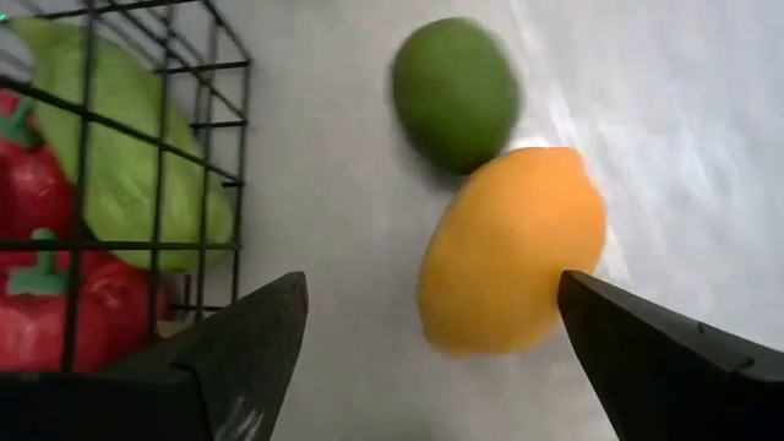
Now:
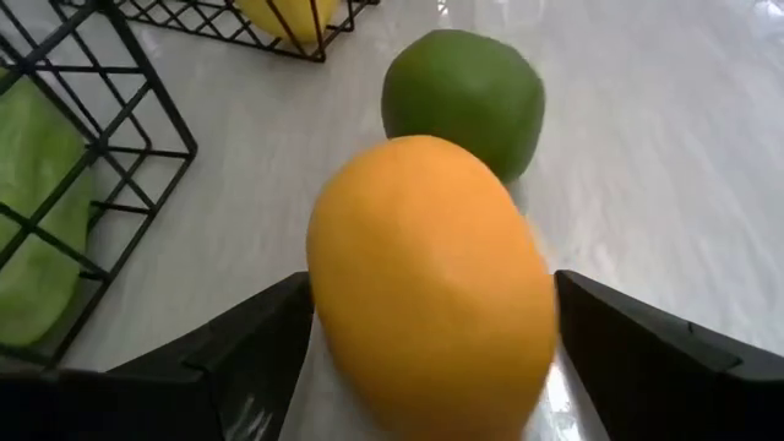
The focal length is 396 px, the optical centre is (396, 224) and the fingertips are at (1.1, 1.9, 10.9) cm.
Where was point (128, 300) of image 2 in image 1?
[261, 196]
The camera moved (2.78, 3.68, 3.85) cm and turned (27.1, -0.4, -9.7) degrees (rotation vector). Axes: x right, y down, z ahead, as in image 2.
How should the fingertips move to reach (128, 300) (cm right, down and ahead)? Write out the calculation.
Match in image 1: (261, 196)
Lens distortion: small
With the camera's turn undone = (261, 196) rotated by (-27.1, 0.4, 9.7) degrees = (245, 366)
Shift in x = 245 - 128 = 117 px
Pixels from centre = 245 - 396 = -151 px
Depth = (focal length * move right - pixels from centre * move ahead) / shift = (396 * 2.78 - (-151) * 3.85) / 117 = (1100.88 - (-581.35)) / 117 = 1682.23 / 117 = 14.4 cm
Right of the camera ≈ -9.9 cm
Down from the camera ≈ 2.8 cm
Offset = (right, down, depth) - fingertips = (-9.9, 2.8, 14.4) - (1.1, 1.9, 10.9) = (-11.0, 0.9, 3.5) cm
Would closing now pinch that exact spot? no
